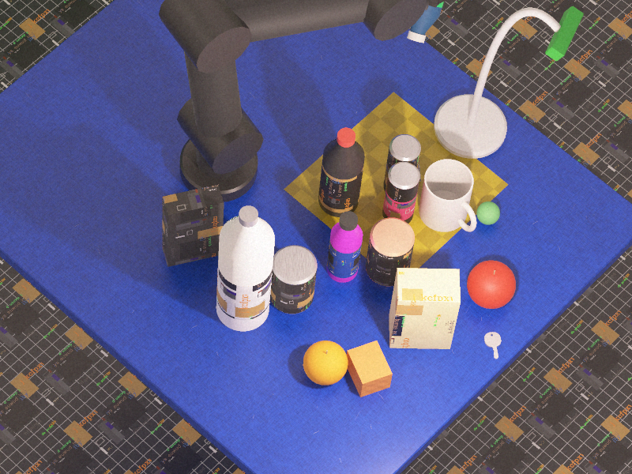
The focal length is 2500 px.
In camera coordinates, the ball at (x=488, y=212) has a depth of 4.2 m.
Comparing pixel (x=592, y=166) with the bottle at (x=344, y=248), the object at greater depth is pixel (x=592, y=166).
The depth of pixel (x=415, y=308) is 4.0 m.
